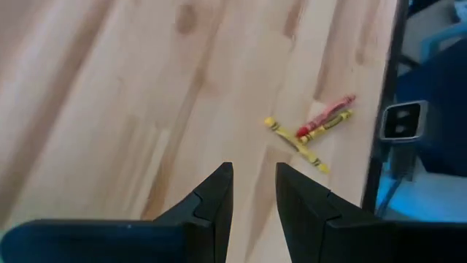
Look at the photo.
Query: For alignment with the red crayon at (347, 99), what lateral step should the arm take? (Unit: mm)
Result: right: 123 mm
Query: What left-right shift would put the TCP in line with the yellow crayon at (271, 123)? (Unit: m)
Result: right: 0.027 m
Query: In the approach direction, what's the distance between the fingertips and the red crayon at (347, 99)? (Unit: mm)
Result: 181 mm
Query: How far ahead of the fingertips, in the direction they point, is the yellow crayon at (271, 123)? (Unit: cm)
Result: 13.8 cm
